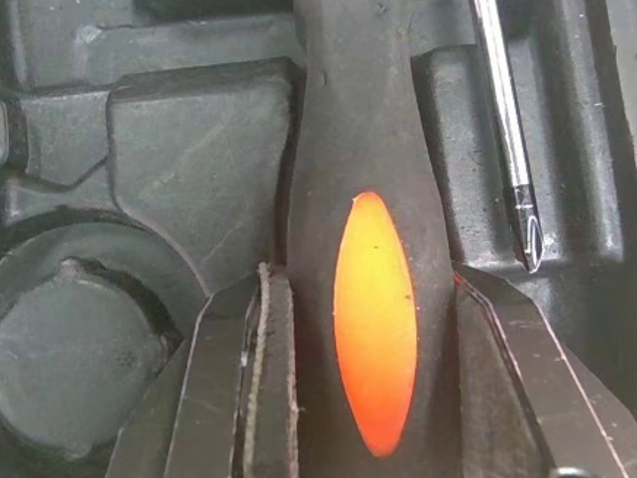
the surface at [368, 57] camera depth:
0.088 meters.
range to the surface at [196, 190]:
0.105 meters.
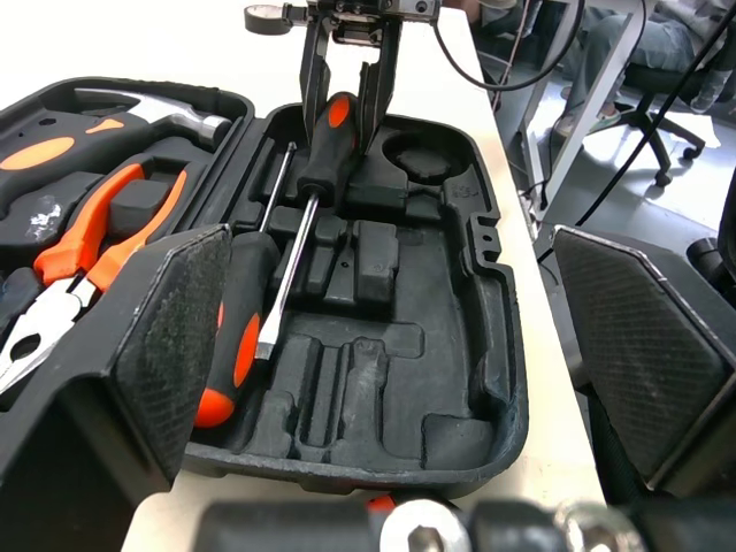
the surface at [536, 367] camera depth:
0.231 meters.
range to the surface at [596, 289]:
0.082 meters.
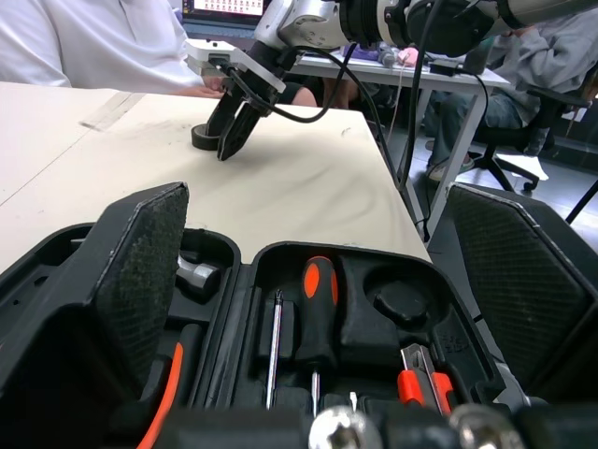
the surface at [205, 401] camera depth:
0.164 meters.
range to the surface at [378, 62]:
1.185 meters.
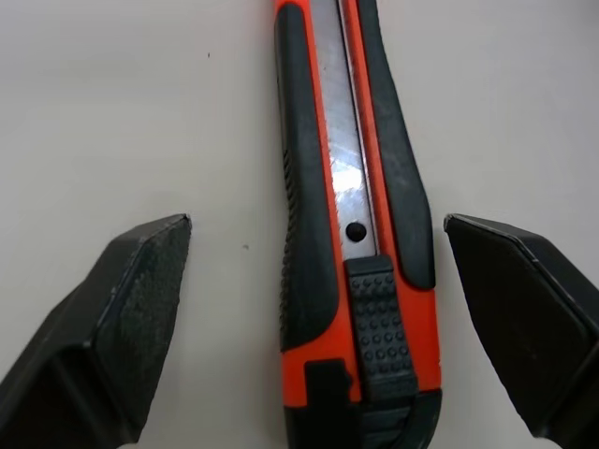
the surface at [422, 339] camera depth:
0.081 meters.
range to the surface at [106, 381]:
0.057 meters.
